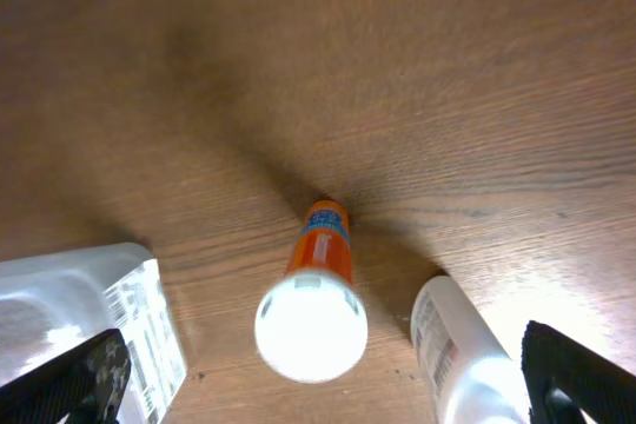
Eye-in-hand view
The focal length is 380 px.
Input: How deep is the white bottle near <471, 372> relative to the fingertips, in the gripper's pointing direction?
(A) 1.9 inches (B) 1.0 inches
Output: A
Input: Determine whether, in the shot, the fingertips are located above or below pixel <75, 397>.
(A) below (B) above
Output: B
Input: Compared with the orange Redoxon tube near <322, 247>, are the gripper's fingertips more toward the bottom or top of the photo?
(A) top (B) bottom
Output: B
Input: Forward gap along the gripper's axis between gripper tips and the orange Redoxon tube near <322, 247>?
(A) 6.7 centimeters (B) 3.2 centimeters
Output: A
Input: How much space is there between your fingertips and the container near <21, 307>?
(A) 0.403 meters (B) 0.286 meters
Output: B
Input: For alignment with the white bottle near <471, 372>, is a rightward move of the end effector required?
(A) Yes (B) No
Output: A
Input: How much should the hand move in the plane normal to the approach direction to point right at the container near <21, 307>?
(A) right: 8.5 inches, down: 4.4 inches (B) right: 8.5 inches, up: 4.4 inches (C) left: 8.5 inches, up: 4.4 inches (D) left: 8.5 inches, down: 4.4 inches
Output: D
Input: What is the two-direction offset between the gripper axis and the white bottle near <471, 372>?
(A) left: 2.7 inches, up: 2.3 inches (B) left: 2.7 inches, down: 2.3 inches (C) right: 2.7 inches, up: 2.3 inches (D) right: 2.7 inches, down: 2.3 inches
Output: D
